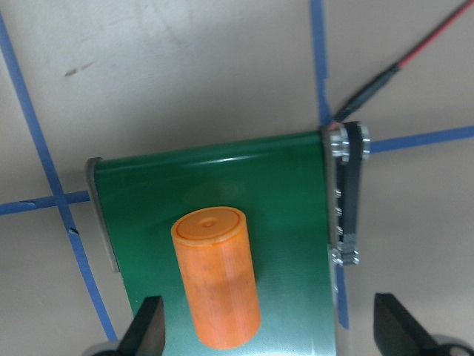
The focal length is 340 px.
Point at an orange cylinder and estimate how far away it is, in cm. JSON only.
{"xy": [211, 235], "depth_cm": 19.2}
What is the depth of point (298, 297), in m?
0.25
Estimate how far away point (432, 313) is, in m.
0.34
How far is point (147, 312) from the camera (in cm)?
13.1
